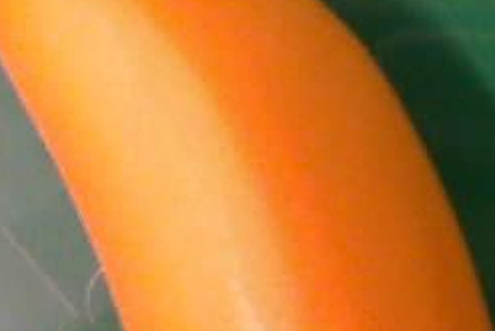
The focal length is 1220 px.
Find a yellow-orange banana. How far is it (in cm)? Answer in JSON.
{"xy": [247, 217], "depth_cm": 11.3}
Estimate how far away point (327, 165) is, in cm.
11.7
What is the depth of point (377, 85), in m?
0.13
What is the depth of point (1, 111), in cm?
15.2
